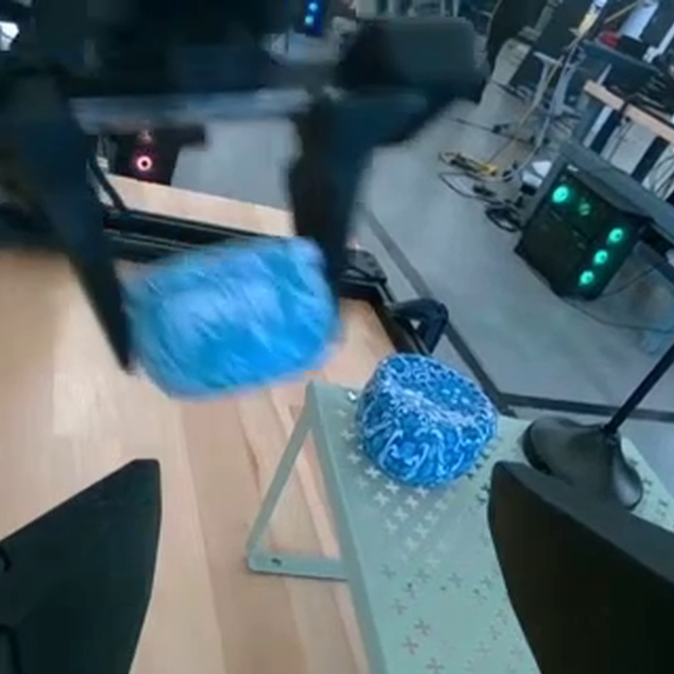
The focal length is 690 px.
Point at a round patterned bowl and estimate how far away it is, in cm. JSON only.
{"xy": [424, 409], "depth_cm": 30.3}
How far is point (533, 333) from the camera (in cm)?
291.5
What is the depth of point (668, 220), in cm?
311.2
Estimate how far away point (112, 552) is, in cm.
8.2
